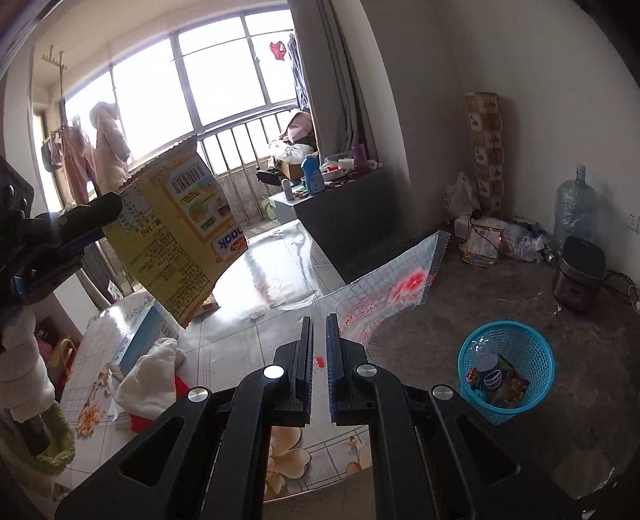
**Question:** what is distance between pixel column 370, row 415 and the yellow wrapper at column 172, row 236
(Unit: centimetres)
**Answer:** approximately 14.4cm

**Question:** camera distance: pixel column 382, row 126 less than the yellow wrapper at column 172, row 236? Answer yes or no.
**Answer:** no

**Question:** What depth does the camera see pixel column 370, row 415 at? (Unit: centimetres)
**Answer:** approximately 6.7cm

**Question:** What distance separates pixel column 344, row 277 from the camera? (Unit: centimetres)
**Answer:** approximately 122.0cm

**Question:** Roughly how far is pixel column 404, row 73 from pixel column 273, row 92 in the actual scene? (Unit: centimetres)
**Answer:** approximately 174.0cm

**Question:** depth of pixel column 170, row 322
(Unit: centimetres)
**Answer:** approximately 36.6cm

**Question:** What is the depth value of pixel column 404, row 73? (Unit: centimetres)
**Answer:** approximately 93.7cm

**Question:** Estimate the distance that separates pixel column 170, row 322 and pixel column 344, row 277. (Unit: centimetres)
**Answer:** approximately 94.0cm

